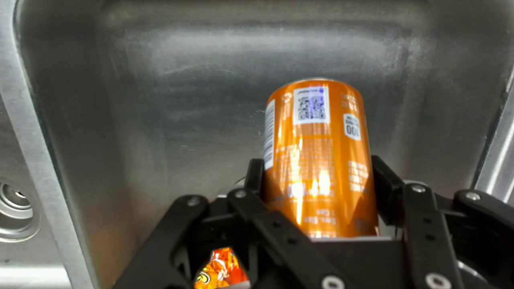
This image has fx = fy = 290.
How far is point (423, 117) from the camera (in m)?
0.315
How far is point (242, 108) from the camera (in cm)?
35.3
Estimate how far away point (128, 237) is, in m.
0.368
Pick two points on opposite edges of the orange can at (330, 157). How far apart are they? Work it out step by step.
True span ≈ 5.2 cm
Opposite edges: (265, 163), (369, 154)
Apparent span = √((369 − 265)² + (163 − 154)²) = 104 px
